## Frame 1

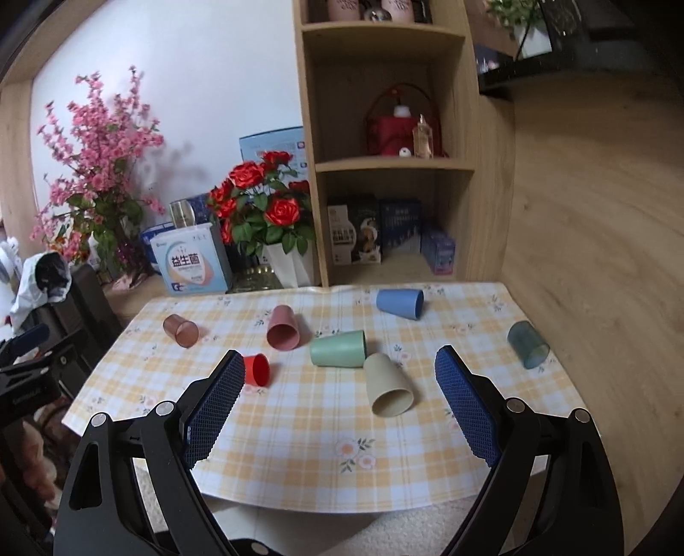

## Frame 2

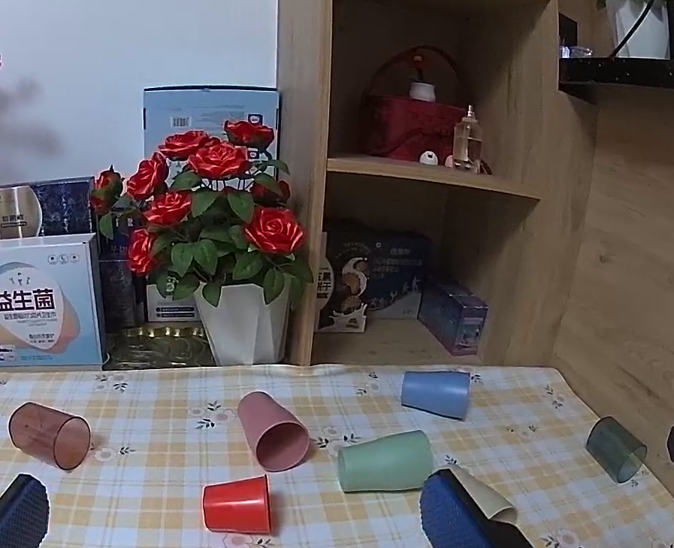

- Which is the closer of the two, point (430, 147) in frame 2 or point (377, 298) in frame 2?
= point (430, 147) in frame 2
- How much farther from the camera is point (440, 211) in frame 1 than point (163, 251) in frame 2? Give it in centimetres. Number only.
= 26.3
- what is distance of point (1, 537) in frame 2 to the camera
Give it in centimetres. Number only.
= 6.5
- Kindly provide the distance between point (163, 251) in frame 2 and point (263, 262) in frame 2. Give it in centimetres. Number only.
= 14.3
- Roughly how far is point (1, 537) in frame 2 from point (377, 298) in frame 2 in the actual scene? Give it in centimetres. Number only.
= 102.0
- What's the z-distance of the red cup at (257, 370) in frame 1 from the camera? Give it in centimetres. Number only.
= 47.0
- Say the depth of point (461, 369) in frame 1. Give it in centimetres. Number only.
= 9.3
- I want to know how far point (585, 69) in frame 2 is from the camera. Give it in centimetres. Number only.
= 66.4
